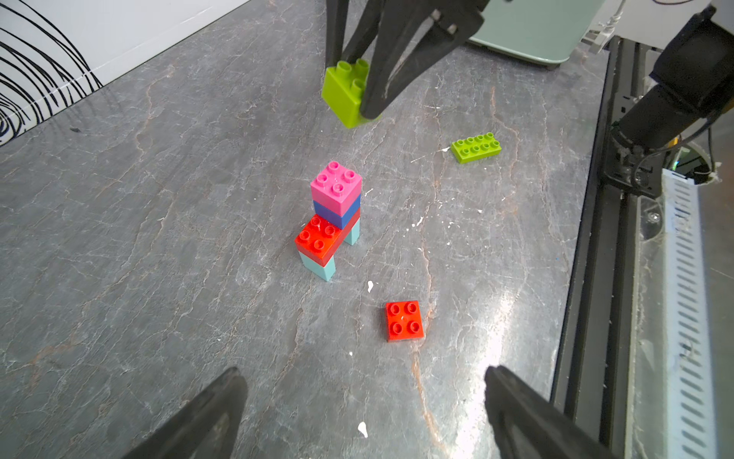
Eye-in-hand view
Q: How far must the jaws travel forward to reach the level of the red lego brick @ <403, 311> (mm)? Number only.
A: 123
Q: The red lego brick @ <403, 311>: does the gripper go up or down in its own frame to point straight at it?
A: down
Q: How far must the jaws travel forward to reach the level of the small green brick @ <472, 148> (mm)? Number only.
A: 302
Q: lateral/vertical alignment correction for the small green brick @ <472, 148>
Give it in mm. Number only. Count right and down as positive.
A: (150, -23)
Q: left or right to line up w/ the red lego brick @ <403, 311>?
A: right
